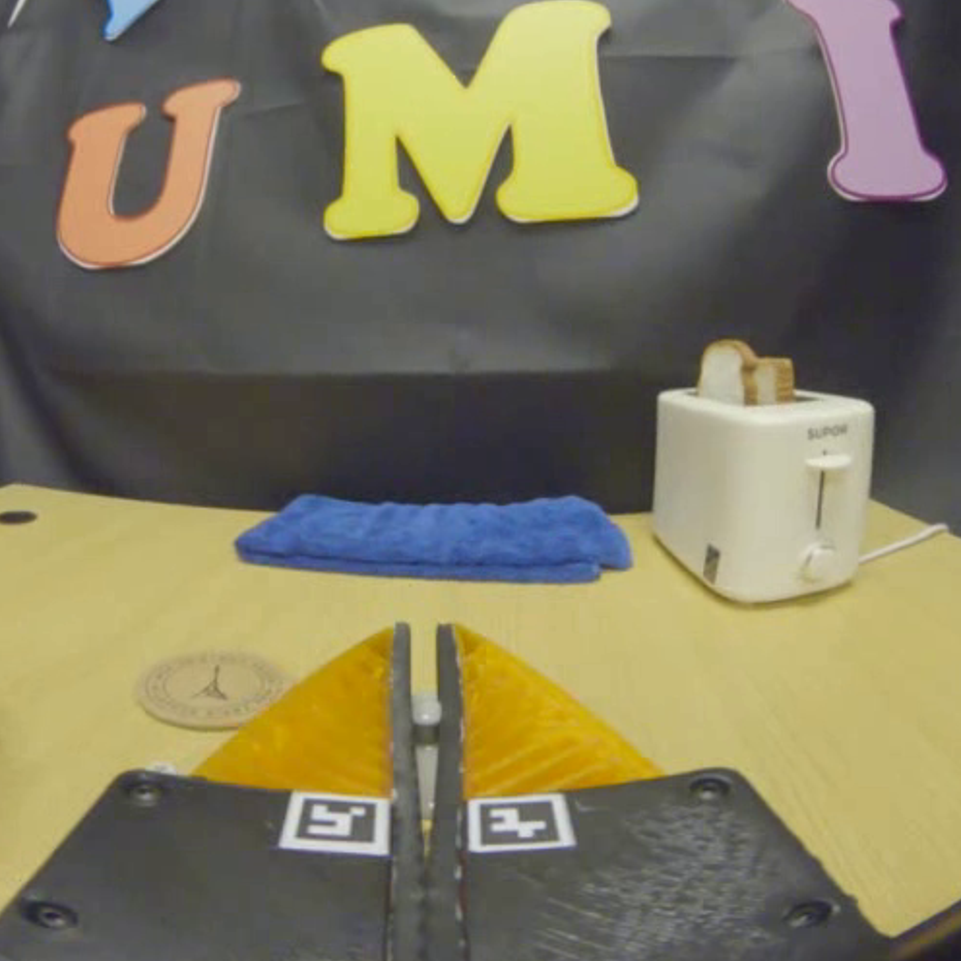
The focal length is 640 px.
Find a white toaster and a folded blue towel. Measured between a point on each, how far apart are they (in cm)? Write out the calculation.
White toaster: pixel (764, 495), depth ~ 39.9 cm
Folded blue towel: pixel (436, 537), depth ~ 60.6 cm
Offset in the image plane ~ 23.8 cm
Depth offset = 60.6 - 39.9 = 20.7 cm
Straight-line distance = sqrt(offset in the image plane**2 + depth offset**2) = sqrt(23.8**2 + 20.7**2) = 31.5 cm
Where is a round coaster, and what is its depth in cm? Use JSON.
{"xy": [212, 688], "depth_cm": 31.8}
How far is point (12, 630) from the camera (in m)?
0.367
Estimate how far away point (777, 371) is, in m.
0.473
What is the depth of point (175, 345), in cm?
77.8
